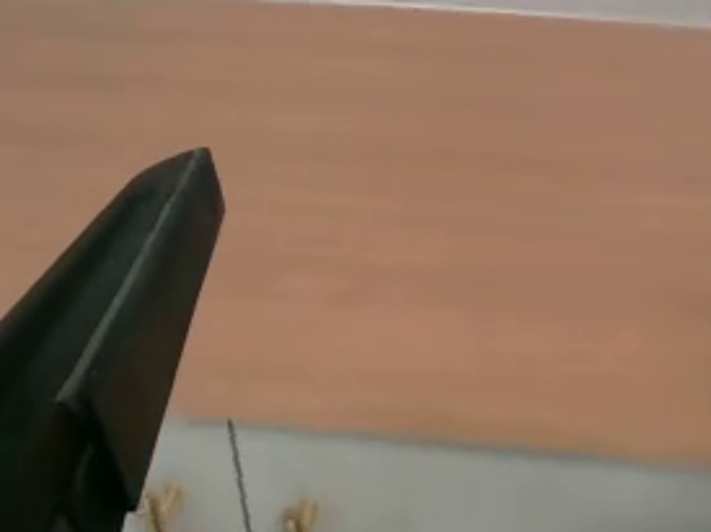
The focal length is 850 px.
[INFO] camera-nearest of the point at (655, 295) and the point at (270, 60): the point at (655, 295)
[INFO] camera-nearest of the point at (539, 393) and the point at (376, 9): the point at (539, 393)
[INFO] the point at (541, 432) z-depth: 14.8in
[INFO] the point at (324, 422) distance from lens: 15.3in
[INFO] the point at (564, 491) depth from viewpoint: 15.8in
